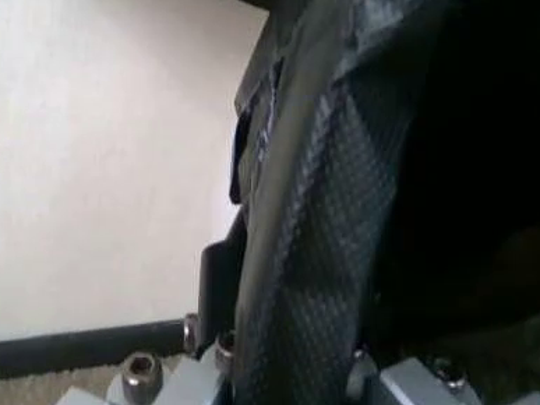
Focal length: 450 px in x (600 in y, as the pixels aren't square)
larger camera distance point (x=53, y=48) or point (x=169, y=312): point (x=169, y=312)
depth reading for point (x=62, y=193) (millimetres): 424
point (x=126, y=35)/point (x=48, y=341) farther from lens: point (x=48, y=341)
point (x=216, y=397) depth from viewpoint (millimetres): 81
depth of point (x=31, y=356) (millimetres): 509
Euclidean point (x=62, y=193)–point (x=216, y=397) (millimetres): 396
